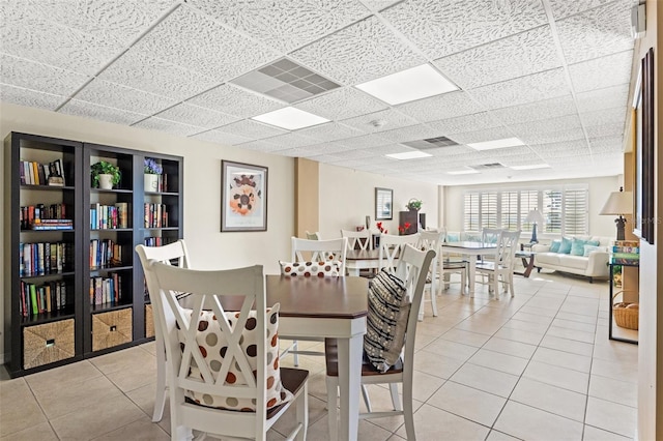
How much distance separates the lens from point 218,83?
2545 mm

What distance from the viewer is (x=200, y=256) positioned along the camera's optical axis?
14.1 ft

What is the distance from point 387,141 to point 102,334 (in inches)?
147

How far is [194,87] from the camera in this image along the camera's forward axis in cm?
261

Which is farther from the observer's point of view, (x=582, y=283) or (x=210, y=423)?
(x=582, y=283)

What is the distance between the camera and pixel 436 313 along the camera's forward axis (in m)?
4.21

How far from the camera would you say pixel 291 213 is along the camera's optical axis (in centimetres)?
557

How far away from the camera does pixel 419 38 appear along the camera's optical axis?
6.26 ft

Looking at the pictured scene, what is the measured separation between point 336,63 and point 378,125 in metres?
1.56

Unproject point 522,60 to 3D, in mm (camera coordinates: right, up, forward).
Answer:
(1218, 1020, 2166)

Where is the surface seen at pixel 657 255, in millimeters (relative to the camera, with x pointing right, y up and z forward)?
(1054, -112, 1100)

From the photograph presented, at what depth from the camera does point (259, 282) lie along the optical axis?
1.14 m

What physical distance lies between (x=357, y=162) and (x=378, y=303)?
4497 mm

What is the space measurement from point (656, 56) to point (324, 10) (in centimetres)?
131

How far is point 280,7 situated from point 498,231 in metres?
5.14

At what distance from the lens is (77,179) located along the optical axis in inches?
118

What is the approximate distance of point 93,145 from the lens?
306 centimetres

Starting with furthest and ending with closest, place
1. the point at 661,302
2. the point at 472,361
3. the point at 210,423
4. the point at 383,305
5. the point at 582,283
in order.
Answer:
1. the point at 582,283
2. the point at 472,361
3. the point at 383,305
4. the point at 210,423
5. the point at 661,302

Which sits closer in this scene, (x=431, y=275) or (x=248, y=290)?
(x=248, y=290)

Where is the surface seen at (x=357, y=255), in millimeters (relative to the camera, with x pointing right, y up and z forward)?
(335, -440, 4305)

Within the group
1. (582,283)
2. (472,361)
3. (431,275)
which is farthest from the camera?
(582,283)

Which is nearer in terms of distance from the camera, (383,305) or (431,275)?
(383,305)

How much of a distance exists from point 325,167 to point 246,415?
5246mm
